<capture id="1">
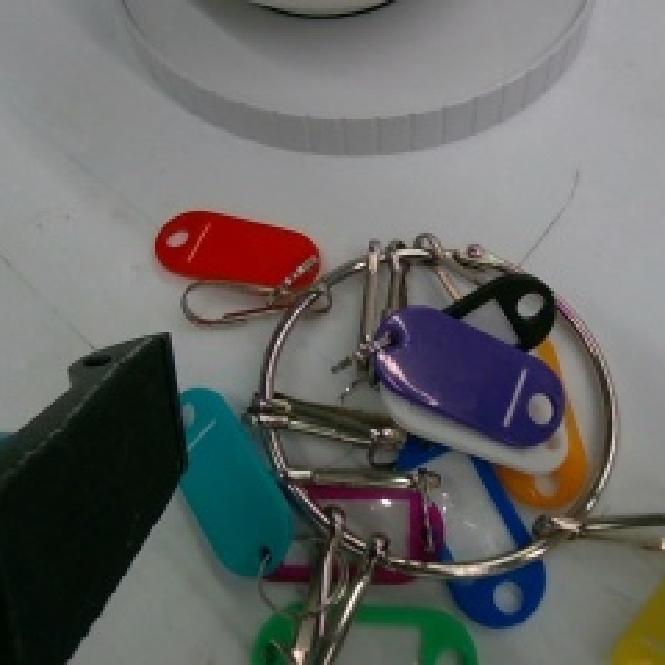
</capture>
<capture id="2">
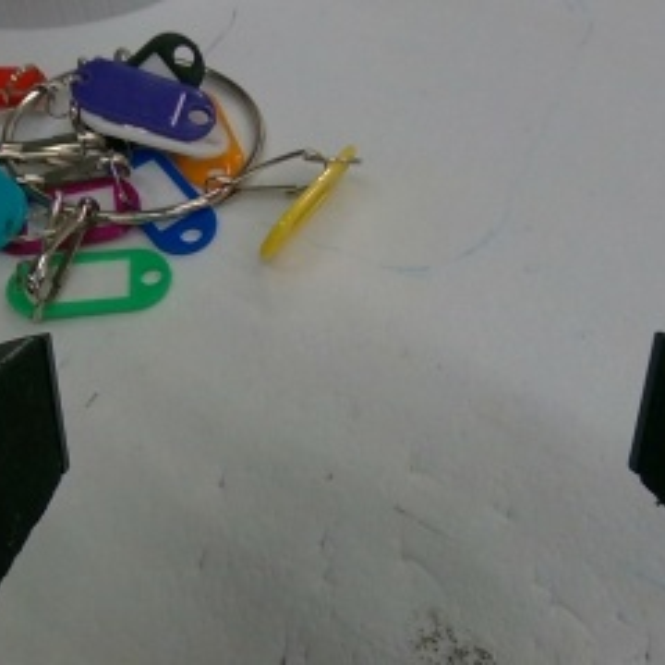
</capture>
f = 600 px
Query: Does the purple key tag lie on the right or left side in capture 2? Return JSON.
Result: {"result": "left"}
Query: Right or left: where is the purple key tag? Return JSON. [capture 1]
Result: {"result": "right"}
